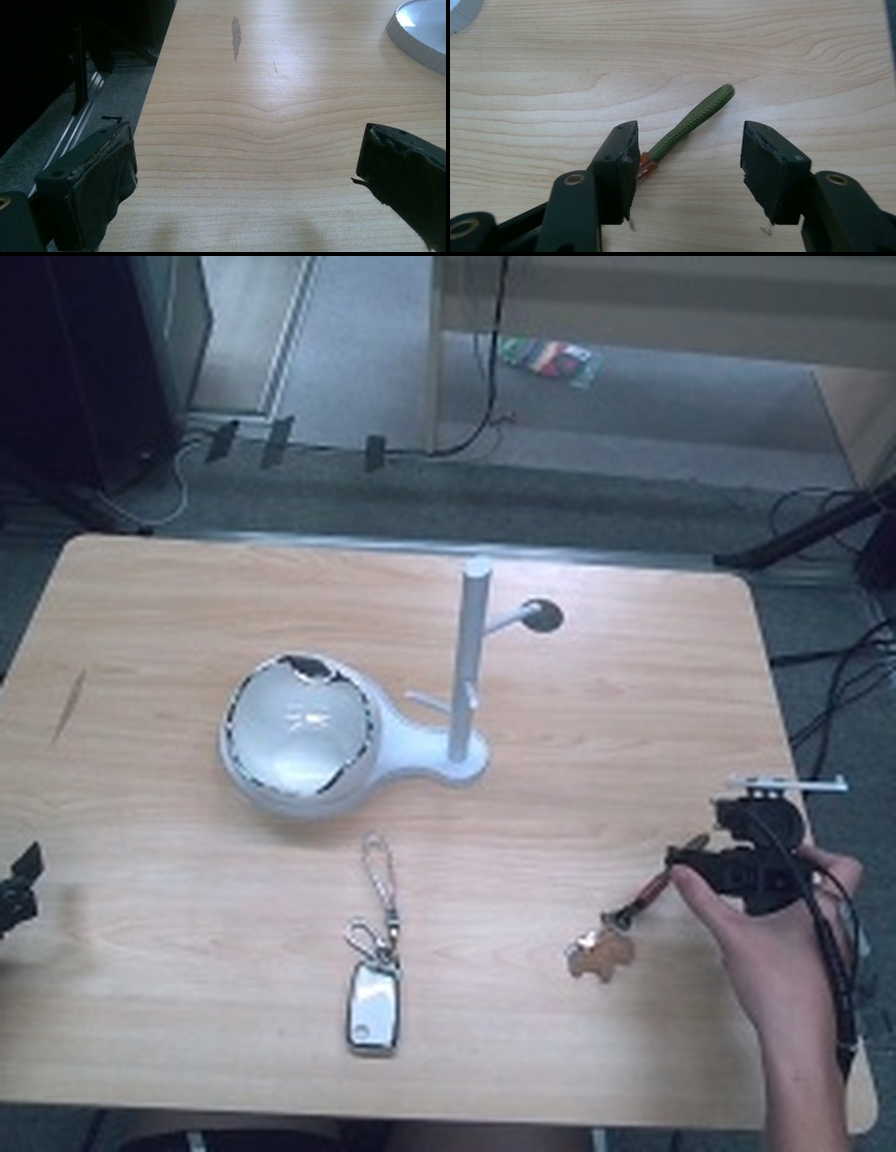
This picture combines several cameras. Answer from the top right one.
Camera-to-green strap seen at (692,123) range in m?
Around 0.136 m.
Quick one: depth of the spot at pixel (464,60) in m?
Close to 0.180 m.
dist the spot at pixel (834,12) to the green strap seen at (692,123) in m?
It's about 0.134 m.
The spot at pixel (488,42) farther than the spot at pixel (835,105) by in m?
Roughly 0.032 m farther from the camera.
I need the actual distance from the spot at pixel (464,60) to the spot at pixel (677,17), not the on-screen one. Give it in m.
0.171 m
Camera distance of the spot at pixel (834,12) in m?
I'd say 0.163 m.
